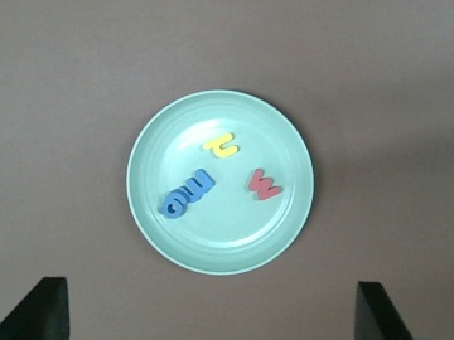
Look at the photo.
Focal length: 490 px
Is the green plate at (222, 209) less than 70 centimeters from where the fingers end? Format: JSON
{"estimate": true}

